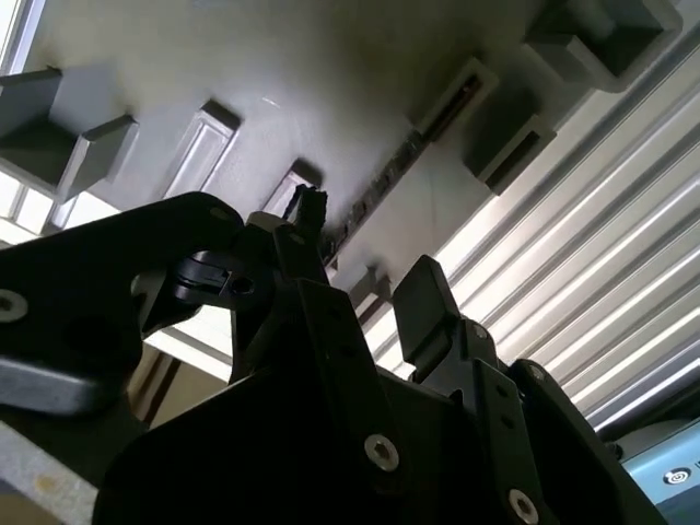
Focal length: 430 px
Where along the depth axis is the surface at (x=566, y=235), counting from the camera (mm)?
239 mm
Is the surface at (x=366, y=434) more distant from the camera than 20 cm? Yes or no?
No
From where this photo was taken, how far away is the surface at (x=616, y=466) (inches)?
3.4 in
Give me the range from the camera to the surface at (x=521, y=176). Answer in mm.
221 mm
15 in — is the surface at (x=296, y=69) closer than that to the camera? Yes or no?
Yes
